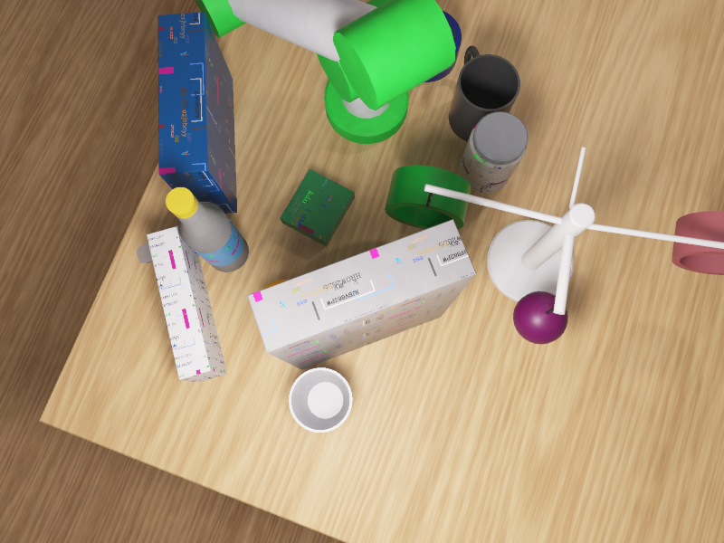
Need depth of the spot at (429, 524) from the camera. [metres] 0.811 m
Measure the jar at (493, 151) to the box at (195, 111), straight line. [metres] 0.373 m
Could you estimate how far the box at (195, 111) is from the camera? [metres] 0.754 m
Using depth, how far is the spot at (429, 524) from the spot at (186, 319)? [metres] 0.411 m
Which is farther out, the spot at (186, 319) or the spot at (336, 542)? the spot at (336, 542)
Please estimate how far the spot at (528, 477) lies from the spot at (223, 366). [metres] 0.433 m
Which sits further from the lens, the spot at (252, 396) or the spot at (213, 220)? the spot at (252, 396)
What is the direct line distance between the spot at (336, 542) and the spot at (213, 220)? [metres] 0.977 m
